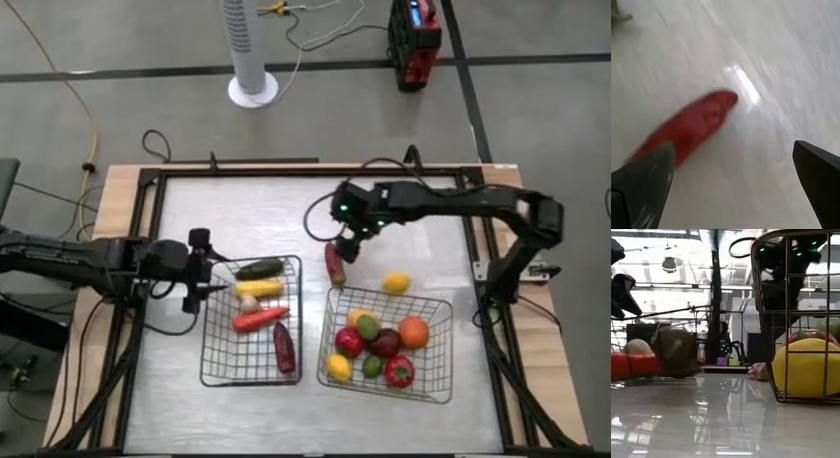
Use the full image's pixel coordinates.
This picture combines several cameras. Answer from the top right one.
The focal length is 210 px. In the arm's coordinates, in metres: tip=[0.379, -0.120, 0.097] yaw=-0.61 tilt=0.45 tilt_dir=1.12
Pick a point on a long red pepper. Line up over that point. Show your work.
Long red pepper: at (690, 127)
Spot straight below the gripper: (729, 142)
Error right in the image ≈ -0.036 m
Error up in the image ≈ 0.014 m
Image right, in the arm's axes = (cos(yaw), sin(yaw)) = (cos(-0.61), sin(-0.61)) = (0.820, -0.573)
Image up, in the arm's axes = (-sin(yaw), cos(yaw)) = (0.573, 0.820)
Move = error right · image right + error up · image up = -0.036 · (0.820, -0.573) + 0.014 · (0.573, 0.820) = (-0.021, 0.032) m
Target = tip + move = (0.379, -0.120) + (-0.021, 0.032) = (0.358, -0.088) m
Distance to move = √((-0.021)² + 0.032²) = 0.038 m
Lined up before moving (within 0.02 m)? 0.038 ≥ 0.02, so no
